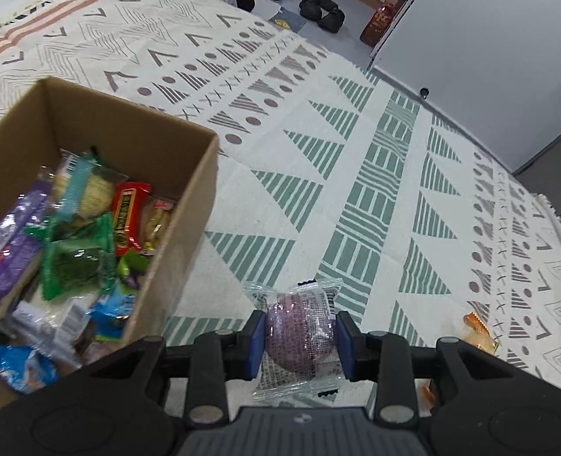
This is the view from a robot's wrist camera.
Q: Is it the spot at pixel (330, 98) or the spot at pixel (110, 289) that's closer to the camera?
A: The spot at pixel (110, 289).
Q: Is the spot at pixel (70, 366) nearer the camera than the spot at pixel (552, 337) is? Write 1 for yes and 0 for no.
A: 1
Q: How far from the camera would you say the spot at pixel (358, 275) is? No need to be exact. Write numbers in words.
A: Twelve inches.
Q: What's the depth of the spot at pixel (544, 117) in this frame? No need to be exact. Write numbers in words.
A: Forty-three inches.
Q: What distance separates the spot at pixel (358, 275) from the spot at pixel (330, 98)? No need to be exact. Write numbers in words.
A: Ten inches.
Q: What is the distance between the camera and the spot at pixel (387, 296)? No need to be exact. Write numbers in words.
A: Twelve inches.
